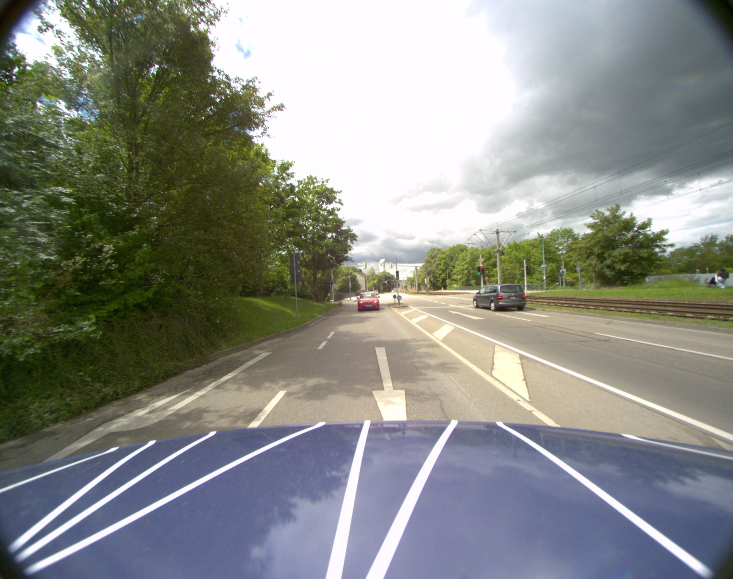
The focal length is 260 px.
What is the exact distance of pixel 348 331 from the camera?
10.9 m

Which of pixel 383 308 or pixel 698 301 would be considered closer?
pixel 698 301

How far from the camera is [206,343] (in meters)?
7.13

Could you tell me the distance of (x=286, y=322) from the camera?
538 inches

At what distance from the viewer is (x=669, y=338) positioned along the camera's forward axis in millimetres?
7121

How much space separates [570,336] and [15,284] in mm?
12248

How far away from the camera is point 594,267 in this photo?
29.9 m

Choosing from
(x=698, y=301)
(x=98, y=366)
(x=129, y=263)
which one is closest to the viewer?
(x=98, y=366)

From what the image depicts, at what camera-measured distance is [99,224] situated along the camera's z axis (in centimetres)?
538

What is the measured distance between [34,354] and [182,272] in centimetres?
392

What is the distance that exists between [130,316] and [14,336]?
169cm

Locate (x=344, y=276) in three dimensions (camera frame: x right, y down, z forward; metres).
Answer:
(-6.38, -4.54, 71.38)

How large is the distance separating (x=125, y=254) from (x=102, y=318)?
1291 millimetres

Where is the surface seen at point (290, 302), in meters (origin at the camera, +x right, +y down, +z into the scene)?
(-6.25, 0.77, 20.69)

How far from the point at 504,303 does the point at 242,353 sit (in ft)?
44.0

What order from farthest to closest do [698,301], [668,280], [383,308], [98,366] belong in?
1. [668,280]
2. [383,308]
3. [698,301]
4. [98,366]

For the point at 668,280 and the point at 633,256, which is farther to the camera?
the point at 633,256

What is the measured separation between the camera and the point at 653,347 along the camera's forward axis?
6.36 meters

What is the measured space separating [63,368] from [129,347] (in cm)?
108

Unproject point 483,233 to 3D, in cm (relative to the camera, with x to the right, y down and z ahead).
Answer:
(1228, -626, 2746)

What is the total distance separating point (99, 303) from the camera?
485 centimetres

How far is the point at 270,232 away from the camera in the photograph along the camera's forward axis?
8.07 metres

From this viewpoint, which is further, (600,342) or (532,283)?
(532,283)
